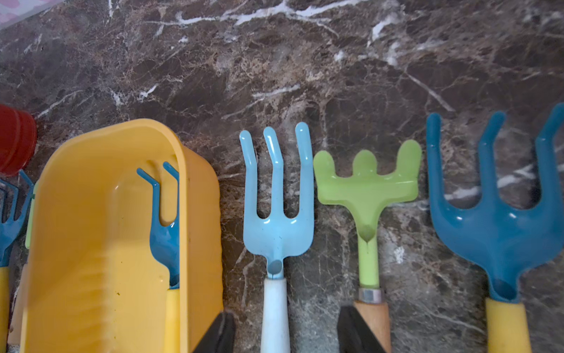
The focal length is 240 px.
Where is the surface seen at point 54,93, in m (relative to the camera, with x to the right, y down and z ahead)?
(-0.327, -0.110, 0.343)

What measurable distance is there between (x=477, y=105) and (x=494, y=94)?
12mm

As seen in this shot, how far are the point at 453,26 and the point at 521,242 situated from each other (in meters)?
0.15

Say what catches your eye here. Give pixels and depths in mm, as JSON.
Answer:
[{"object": "light-blue rake", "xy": [274, 212], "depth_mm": 201}, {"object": "blue rake", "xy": [497, 227], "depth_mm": 155}, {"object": "green rake", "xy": [367, 191], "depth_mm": 182}]

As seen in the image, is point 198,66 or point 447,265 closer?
point 447,265

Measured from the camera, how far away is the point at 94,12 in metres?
0.34

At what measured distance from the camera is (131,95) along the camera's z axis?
0.29 m

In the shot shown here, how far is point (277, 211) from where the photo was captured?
20.1cm

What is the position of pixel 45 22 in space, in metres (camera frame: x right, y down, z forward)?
(-0.373, -0.224, 0.382)

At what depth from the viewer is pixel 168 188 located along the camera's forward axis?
9.54 inches

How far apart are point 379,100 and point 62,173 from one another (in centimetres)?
28.5

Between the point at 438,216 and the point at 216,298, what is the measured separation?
0.578 ft

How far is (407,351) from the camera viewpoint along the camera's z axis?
0.530 feet

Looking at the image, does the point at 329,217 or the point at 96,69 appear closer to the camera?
the point at 329,217

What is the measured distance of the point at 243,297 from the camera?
0.20m

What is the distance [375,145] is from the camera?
0.19m

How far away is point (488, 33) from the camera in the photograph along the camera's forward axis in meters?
0.18

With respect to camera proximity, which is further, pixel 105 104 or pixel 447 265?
pixel 105 104
